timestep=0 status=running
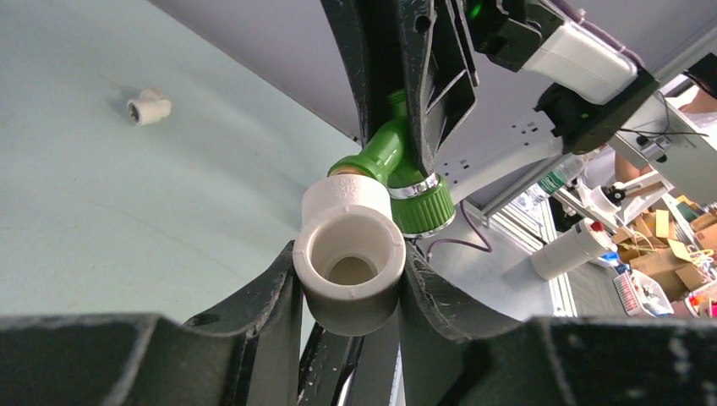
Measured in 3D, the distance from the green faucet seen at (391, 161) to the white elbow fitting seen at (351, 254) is seven centimetres.
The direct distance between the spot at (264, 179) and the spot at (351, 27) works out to forty-two centimetres.
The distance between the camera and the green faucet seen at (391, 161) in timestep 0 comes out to eighteen centimetres.
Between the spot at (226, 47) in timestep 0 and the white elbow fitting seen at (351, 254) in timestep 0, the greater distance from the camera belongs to the spot at (226, 47) in timestep 0.
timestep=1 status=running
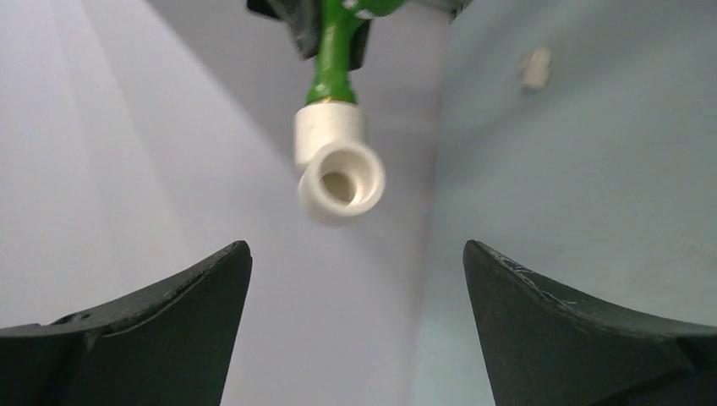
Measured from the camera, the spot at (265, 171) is seventy-six centimetres away.
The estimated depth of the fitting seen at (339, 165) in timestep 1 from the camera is sixteen centimetres.
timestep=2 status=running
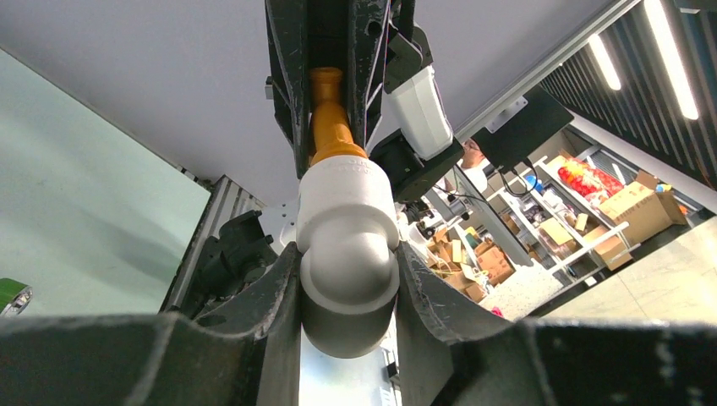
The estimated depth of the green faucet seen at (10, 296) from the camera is thirty-four centimetres.
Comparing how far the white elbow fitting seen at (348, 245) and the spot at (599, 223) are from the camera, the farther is the spot at (599, 223).
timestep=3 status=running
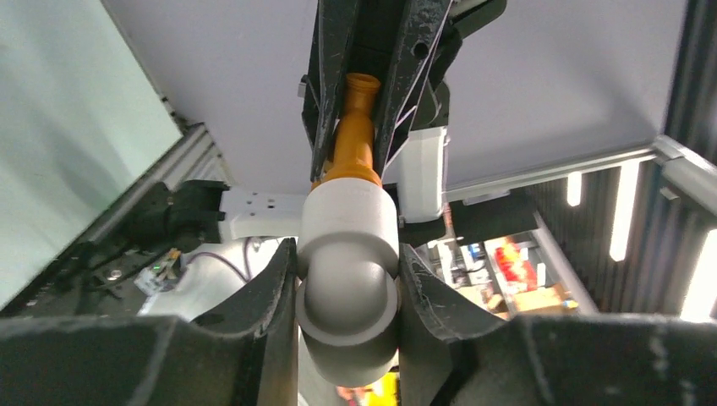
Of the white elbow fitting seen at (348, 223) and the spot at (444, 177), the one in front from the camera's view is the white elbow fitting seen at (348, 223).
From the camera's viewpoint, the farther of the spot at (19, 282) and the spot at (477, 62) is the spot at (477, 62).
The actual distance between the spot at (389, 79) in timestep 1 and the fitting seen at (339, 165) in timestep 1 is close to seventy-eight centimetres.
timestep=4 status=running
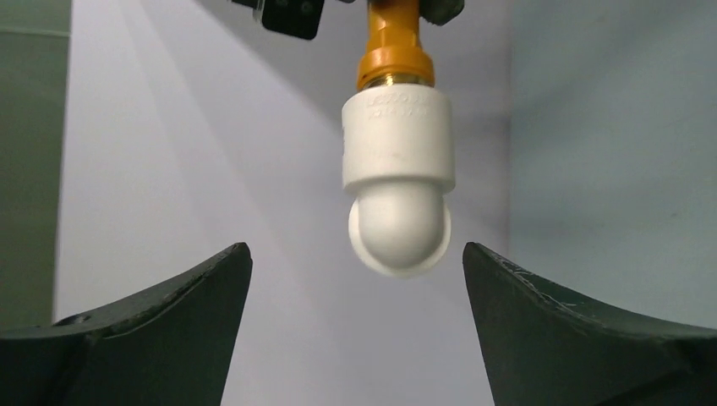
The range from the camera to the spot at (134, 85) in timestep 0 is fifty-eight centimetres.
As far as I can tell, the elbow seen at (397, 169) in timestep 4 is ten centimetres from the camera.
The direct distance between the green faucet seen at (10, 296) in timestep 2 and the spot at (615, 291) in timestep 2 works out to four hundred forty-four centimetres.
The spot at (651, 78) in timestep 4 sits forty-seven centimetres from the camera.
